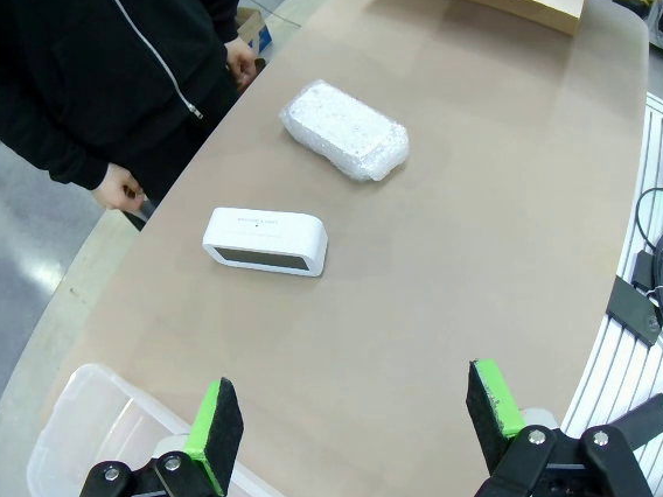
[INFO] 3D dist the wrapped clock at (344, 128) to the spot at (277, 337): 27 cm
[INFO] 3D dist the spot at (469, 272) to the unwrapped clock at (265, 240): 24 cm
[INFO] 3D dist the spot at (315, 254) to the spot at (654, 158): 69 cm
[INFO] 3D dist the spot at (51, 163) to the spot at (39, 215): 163 cm
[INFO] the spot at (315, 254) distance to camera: 45 cm
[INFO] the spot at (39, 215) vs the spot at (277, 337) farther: The spot at (39, 215)
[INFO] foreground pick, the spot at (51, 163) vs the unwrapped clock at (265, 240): The unwrapped clock at (265, 240)
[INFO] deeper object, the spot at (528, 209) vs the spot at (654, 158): The spot at (654, 158)
